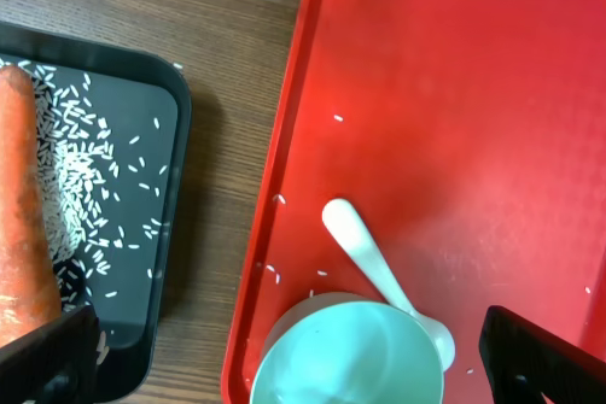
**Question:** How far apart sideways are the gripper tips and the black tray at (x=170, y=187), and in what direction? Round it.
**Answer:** 3 in to the left.

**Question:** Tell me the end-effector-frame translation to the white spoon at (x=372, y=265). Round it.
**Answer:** 2 in to the right, 4 in down and 6 in forward.

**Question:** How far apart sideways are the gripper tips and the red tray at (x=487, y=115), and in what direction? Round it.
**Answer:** 5 in to the right.

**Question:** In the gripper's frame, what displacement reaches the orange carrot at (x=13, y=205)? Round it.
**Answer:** 6 in to the left, 1 in down and 4 in forward.

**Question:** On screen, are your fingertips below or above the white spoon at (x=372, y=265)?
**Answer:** Below.

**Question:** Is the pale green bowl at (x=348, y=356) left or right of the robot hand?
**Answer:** Right.

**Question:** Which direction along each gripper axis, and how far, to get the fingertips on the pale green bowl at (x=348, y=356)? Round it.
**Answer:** 2 in to the right, 6 in down and 5 in forward.

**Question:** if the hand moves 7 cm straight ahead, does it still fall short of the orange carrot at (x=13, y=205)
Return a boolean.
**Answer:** True

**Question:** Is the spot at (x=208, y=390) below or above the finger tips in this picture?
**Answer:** Below.

